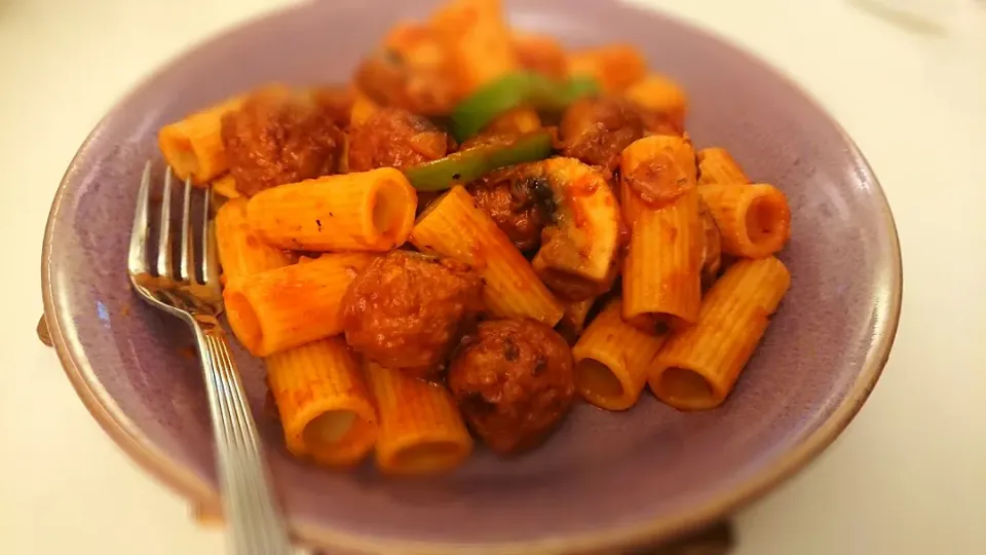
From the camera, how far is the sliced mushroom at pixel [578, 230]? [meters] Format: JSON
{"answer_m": 0.260}

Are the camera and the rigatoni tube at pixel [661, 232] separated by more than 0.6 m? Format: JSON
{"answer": false}

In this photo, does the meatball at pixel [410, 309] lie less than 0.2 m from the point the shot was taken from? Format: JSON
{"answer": false}

